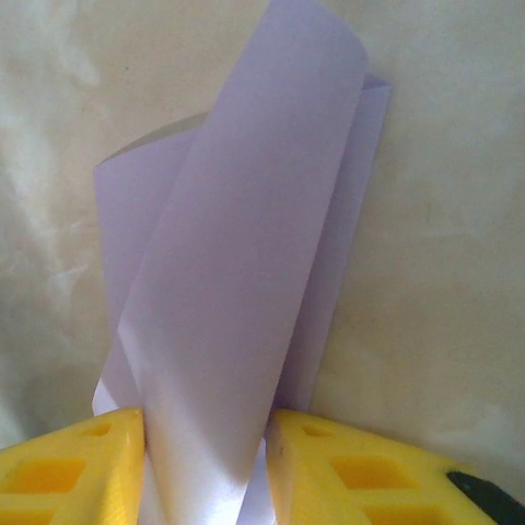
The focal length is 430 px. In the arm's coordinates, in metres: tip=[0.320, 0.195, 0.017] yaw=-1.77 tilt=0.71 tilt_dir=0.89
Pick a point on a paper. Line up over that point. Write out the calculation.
Paper: at (232, 317)
Going straight down, the gripper lands at: (212, 429)
Offset right in the picture ≈ 0.006 m
Offset up in the picture ≈ 0.026 m
Picture right, in the arm's axes = (cos(yaw), sin(yaw)) = (cos(-1.77), sin(-1.77)) = (-0.198, -0.980)
Picture up, in the arm's axes = (-sin(yaw), cos(yaw)) = (0.980, -0.198)
Move = offset right × picture right + offset up × picture up = 0.006 × (-0.198, -0.980) + 0.026 × (0.980, -0.198) = (0.024, -0.011) m
Target = tip + move = (0.320, 0.195) + (0.024, -0.011) = (0.344, 0.184) m
Distance to move = √(0.024² + (-0.011)²) = 0.026 m
Lined up before moving (within 0.02 m)? 0.026 ≥ 0.02, so no
